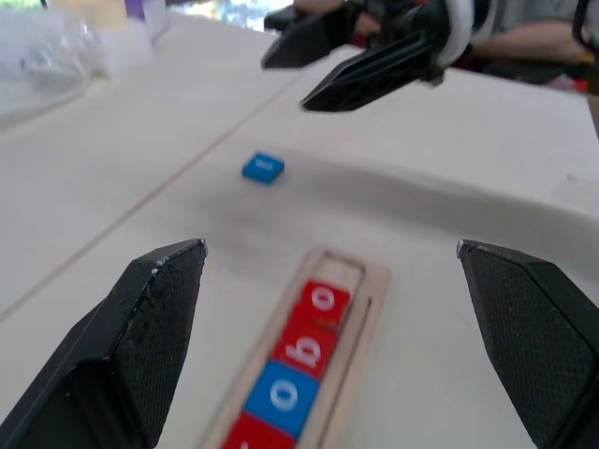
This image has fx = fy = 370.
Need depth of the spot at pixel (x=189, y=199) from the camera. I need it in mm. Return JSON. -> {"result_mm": 299}
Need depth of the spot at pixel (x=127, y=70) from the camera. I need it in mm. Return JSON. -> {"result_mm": 466}
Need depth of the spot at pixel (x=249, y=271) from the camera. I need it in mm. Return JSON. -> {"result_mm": 248}
